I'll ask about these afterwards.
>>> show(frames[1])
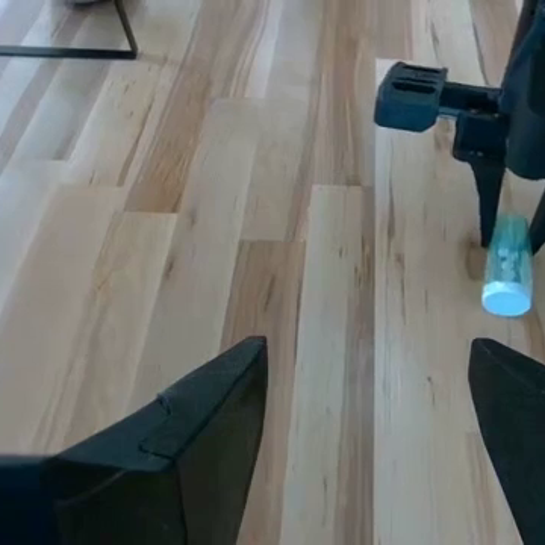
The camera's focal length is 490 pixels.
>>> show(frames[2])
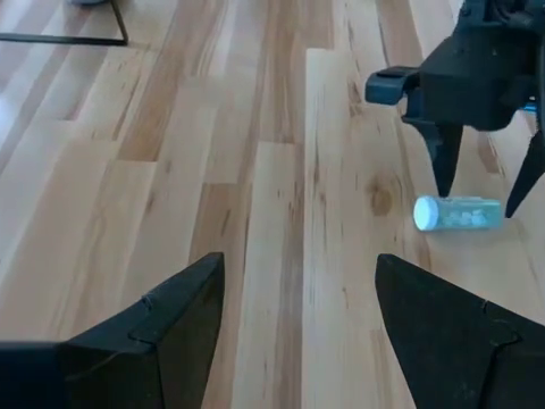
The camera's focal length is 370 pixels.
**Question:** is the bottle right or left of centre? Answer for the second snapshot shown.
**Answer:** right

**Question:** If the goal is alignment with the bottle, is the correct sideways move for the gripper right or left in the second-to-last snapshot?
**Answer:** right

